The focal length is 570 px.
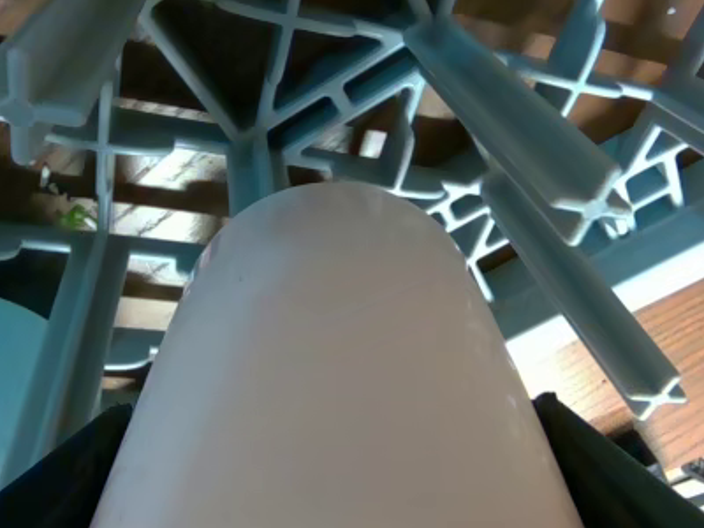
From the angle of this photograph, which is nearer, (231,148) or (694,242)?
(231,148)

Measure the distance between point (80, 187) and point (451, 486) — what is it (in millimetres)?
143

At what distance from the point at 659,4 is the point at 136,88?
148mm

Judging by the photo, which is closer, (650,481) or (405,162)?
(650,481)

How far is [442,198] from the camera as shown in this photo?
0.556ft

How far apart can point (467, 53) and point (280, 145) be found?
0.178 feet

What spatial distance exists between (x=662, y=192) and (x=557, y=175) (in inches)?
4.78

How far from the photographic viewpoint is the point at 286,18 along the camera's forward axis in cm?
12.2

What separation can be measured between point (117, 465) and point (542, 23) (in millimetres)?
152

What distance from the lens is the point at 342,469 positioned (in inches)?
2.42

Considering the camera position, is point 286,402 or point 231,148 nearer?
point 286,402

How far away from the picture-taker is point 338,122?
0.15 m

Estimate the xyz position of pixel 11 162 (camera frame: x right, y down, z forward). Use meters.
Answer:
(-0.097, -0.029, 0.155)

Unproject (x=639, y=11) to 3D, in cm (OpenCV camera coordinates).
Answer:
(8.2, -7.2, 16.4)

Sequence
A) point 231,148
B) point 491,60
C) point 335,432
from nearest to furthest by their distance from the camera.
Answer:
point 335,432, point 491,60, point 231,148

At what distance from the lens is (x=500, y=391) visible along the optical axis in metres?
0.08

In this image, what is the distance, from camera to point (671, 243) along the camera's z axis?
187mm

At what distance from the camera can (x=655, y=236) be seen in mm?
189

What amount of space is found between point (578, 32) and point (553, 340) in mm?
102

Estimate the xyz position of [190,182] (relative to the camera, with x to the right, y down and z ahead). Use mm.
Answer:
(-49, -25, 169)

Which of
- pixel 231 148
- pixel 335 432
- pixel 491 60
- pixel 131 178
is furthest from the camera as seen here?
pixel 131 178

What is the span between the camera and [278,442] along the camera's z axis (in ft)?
0.21

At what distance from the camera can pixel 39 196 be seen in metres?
0.16
